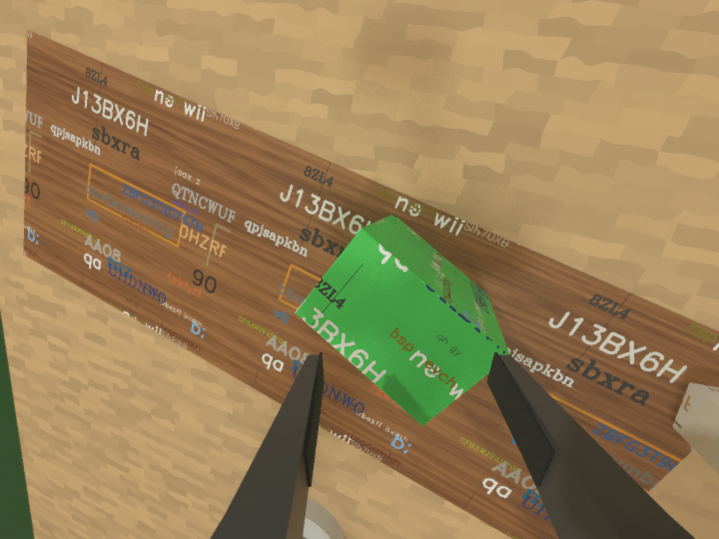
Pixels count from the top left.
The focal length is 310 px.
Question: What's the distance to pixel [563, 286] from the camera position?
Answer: 0.222m

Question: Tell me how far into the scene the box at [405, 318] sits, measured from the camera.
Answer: 0.157m

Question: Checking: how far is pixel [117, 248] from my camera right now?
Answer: 0.328m

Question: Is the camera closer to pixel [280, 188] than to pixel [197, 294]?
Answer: yes

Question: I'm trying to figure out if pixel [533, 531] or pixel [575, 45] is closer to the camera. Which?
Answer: pixel [575, 45]

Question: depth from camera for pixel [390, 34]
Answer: 0.215m

